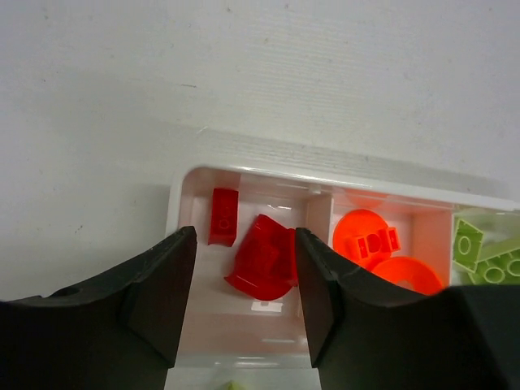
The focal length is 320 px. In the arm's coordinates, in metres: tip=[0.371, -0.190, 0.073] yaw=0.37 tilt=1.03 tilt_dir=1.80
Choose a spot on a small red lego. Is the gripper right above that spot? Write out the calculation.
Small red lego: pixel (224, 210)
Going straight down, the gripper lands at: (236, 235)
Offset right in the picture ≈ -0.006 m
Offset up in the picture ≈ 0.015 m
Picture right, in the arm's axes = (cos(yaw), sin(yaw)) = (cos(0.37), sin(0.37)) = (0.932, 0.362)
Picture up, in the arm's axes = (-sin(yaw), cos(yaw)) = (-0.362, 0.932)
Move = offset right · picture right + offset up · picture up = -0.006 · (0.932, 0.362) + 0.015 · (-0.362, 0.932) = (-0.011, 0.012) m
New position = tip + move = (0.371, -0.190) + (-0.011, 0.012) = (0.360, -0.178) m
Length of the move = √((-0.011)² + 0.012²) = 0.016 m
Lined up (within 0.02 m)? 0.016 < 0.02, so yes
